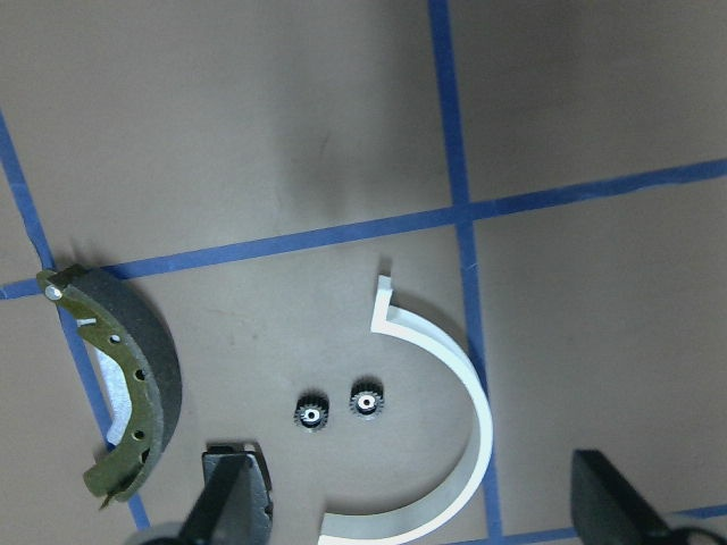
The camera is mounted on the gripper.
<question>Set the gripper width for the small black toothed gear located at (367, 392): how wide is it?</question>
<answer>Roughly 21 mm</answer>
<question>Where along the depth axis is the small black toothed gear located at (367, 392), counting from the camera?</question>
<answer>Roughly 326 mm</answer>
